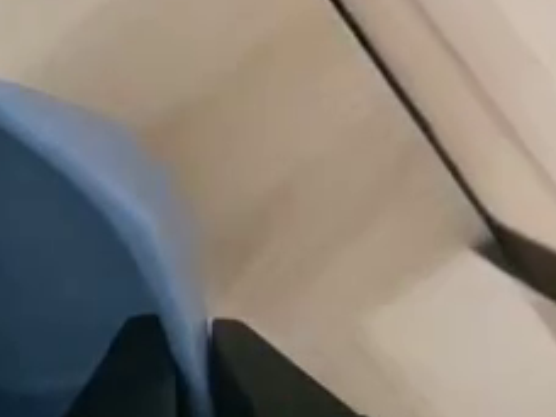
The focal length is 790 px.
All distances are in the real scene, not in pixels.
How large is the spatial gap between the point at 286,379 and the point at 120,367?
1.8cm

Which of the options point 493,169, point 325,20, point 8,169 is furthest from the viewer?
point 493,169

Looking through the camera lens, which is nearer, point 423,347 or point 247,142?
point 247,142

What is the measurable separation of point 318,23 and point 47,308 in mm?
100

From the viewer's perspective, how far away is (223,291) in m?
0.218

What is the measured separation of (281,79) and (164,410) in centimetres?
14.5

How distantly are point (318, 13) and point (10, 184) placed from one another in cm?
9.2

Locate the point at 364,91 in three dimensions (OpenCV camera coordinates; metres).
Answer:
(0.021, -0.030, 0.213)

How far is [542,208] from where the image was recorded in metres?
0.273

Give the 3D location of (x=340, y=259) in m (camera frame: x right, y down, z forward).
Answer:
(0.016, 0.014, 0.220)

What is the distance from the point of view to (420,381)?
0.911ft

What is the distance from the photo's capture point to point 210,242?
216mm

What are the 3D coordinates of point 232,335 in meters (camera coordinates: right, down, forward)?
(-0.006, 0.016, 0.100)

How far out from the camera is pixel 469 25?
0.260 metres

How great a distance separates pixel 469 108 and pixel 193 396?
19.7 cm

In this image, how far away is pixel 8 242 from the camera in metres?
0.165

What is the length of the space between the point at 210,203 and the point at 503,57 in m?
0.110

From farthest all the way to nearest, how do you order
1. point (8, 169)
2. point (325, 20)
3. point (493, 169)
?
point (493, 169)
point (325, 20)
point (8, 169)

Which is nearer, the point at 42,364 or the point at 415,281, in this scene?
the point at 42,364

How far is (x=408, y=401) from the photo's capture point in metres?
0.278

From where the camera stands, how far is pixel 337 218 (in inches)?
8.59

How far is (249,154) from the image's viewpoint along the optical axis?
0.213 metres
